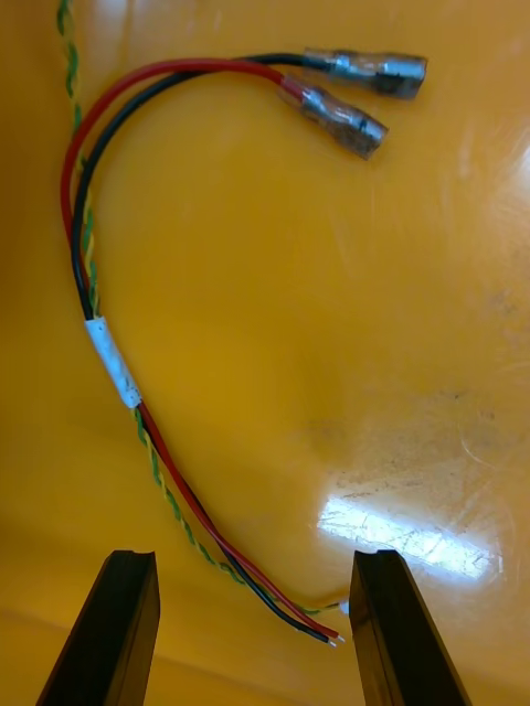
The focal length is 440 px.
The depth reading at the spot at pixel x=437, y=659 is 2.9 inches.
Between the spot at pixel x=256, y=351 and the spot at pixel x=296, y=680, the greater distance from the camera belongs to the spot at pixel x=296, y=680.
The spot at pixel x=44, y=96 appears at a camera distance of 3.4 inches.
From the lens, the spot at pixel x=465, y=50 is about 3.2 inches away.
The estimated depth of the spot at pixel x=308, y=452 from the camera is 4.6 inches.
